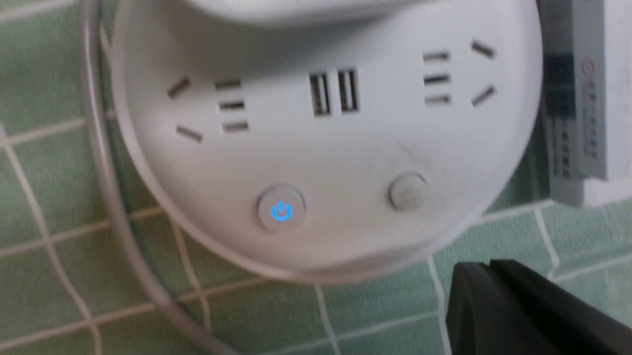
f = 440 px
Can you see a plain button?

Yep

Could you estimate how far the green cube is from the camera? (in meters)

I can't see the green cube here.

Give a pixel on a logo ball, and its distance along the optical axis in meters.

I can't tell, because I don't see any logo ball.

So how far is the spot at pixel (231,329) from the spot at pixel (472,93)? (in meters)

Looks like 0.135 metres.

